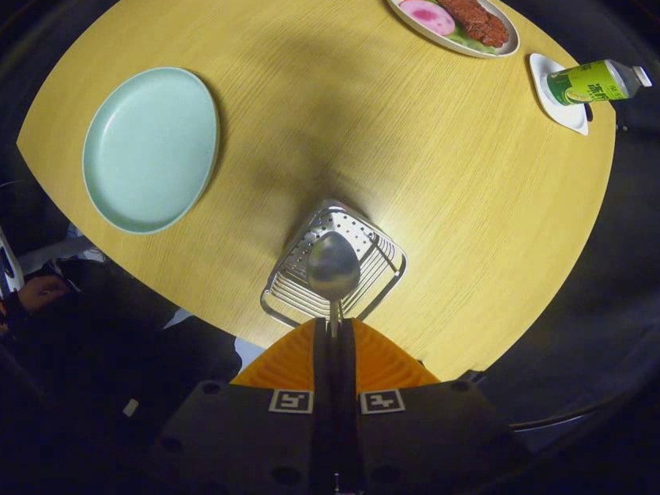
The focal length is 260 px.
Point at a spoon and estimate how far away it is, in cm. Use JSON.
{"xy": [333, 265], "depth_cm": 16.0}
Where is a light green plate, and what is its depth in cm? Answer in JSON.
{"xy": [150, 149], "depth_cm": 23.8}
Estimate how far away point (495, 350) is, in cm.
31.3
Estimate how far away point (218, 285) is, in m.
0.28
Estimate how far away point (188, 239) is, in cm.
26.6
